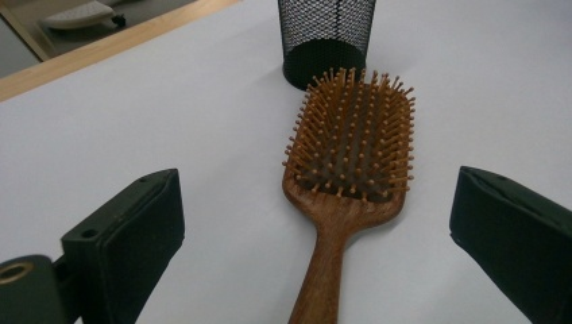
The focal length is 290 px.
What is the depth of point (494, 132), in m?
0.228
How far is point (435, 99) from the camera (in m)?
0.256
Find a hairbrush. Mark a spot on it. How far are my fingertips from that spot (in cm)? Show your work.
Where the fingertips would meet: pixel (311, 181), depth: about 11.4 cm
Hairbrush: pixel (351, 162), depth: about 19.1 cm
Forward = object depth - fingertip depth = 19.1 - 11.4 = 7.7 cm
Right of the fingertips: about 3.3 cm
Down from the fingertips: about -0.7 cm
Straight-line distance = sqrt(forward^2 + right^2 + down^2) = sqrt(7.7^2 + 3.3^2 + (-0.7)^2) = 8.4 cm
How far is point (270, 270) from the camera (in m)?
0.180
